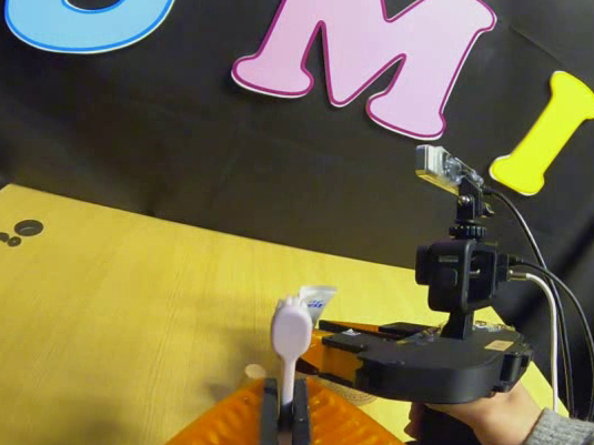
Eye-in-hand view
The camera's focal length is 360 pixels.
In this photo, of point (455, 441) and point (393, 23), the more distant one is point (393, 23).
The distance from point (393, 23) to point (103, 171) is 54.1 cm.
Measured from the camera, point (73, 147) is 49.9 cm away.
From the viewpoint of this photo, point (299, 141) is 55.4 cm away.
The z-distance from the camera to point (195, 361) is 39.6 cm.
